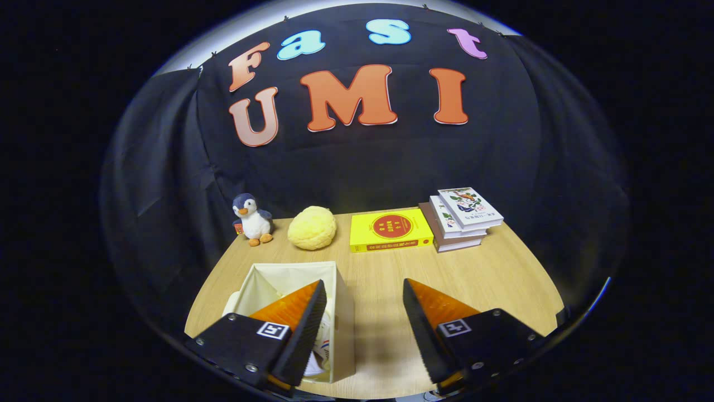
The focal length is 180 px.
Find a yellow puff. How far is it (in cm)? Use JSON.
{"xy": [312, 227], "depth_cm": 53.7}
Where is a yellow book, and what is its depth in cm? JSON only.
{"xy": [390, 229], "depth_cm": 56.8}
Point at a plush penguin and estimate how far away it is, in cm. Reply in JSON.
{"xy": [252, 219], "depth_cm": 60.0}
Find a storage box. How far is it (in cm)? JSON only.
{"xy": [290, 279], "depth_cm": 33.4}
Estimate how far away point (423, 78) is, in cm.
50.4
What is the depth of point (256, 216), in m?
0.607
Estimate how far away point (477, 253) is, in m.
0.459
